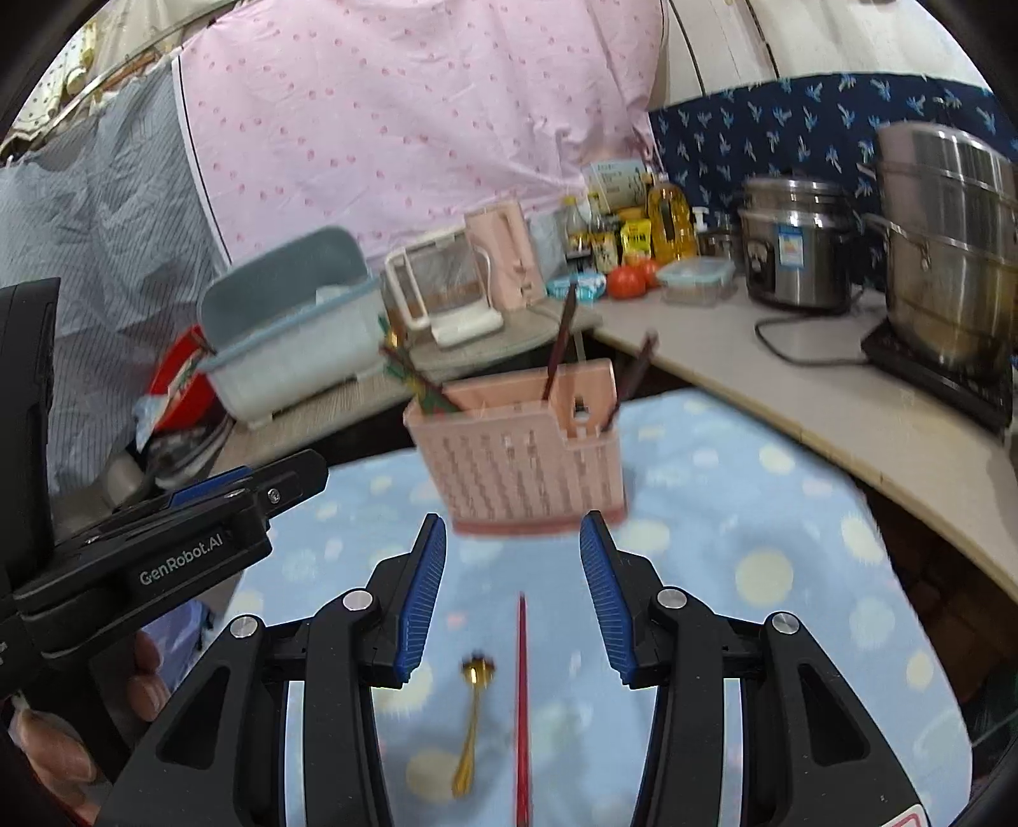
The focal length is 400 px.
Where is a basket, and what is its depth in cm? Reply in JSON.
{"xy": [517, 463], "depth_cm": 34.1}
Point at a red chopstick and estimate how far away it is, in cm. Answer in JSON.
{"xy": [521, 633], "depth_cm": 29.3}
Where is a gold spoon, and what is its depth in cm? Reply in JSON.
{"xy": [478, 670], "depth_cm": 26.2}
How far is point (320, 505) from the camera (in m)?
0.51
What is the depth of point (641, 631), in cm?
7.0
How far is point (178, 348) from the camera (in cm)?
75.9
